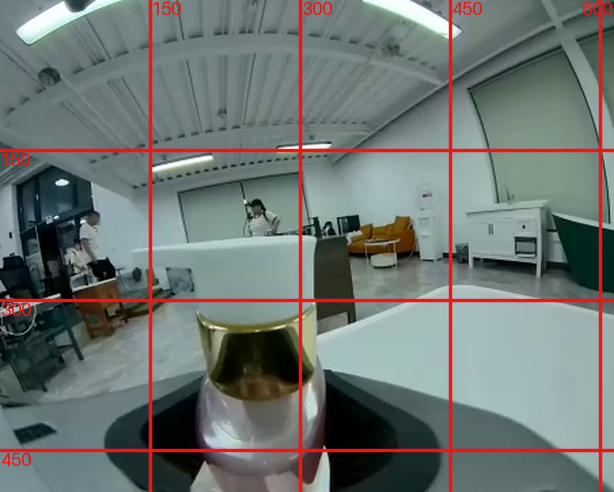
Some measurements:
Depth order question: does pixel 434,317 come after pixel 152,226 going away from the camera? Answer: no
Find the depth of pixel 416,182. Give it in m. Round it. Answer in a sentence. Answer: The camera is 3.6 m from pixel 416,182.
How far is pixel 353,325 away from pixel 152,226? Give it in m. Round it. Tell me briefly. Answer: Roughly 5.3 m in a straight line.
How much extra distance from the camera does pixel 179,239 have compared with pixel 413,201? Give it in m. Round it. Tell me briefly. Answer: About 0.6 m further away.
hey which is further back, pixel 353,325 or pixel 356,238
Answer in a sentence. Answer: Pixel 356,238 is the farther one.
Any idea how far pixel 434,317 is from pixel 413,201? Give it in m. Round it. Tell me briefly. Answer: Approximately 3.8 m.
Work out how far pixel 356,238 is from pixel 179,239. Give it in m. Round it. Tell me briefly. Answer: Roughly 4.2 m in a straight line.
